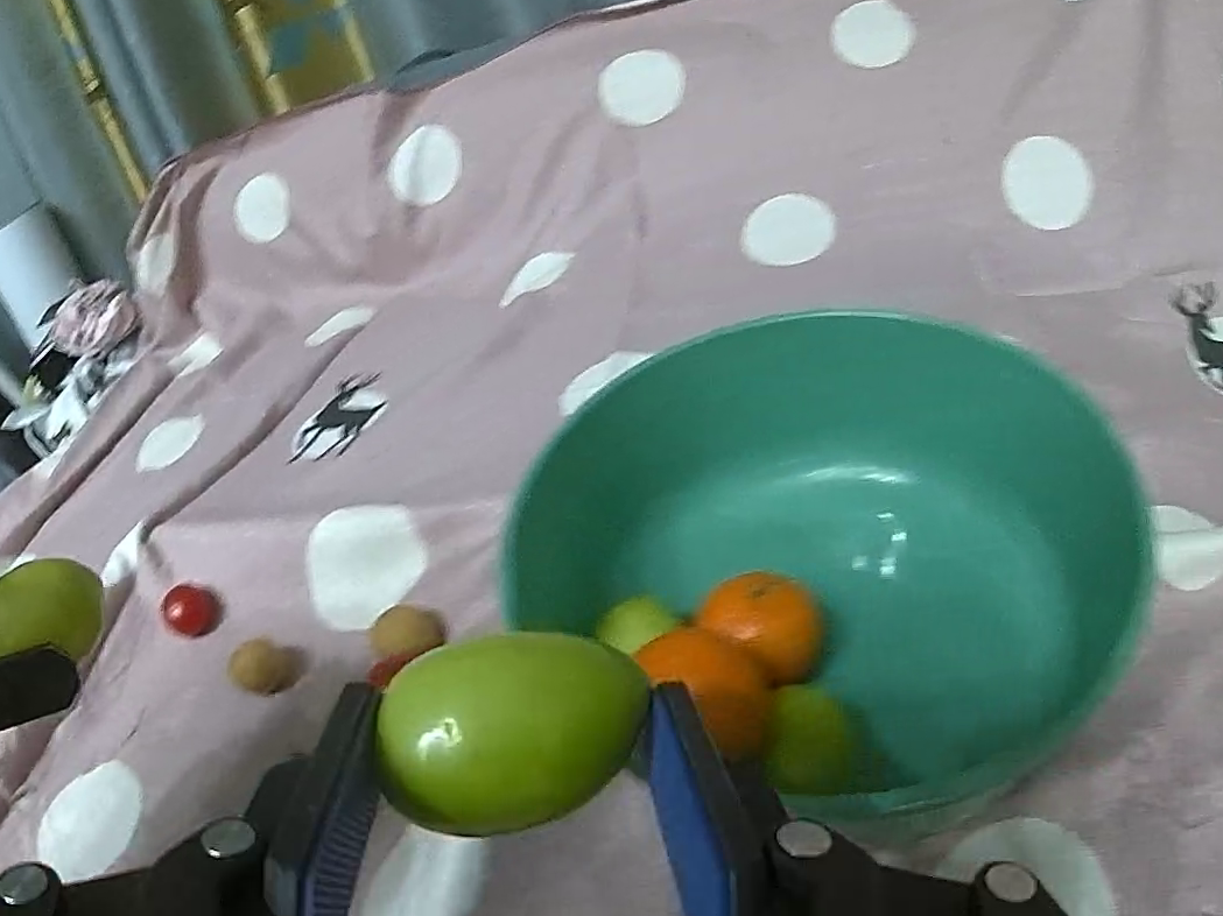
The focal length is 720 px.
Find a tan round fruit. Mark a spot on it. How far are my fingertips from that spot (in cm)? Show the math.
Where the fingertips would meet: pixel (528, 720), depth ≈ 12.9 cm
Tan round fruit: pixel (403, 632), depth ≈ 29.4 cm
Ahead = object depth - fingertip depth = 29.4 - 12.9 = 16.5 cm
Right of the fingertips ≈ -5.1 cm
Down from the fingertips ≈ 0.9 cm
Distance = √(ahead² + right² + down²) = √(16.5² + (-5.1)² + 0.9²) = 17.3 cm
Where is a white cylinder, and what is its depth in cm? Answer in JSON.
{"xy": [28, 263], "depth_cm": 101.6}
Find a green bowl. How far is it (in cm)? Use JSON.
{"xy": [955, 500], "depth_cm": 25.1}
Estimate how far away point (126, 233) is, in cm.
116.9
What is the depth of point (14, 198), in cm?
108.5
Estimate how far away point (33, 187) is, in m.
1.06
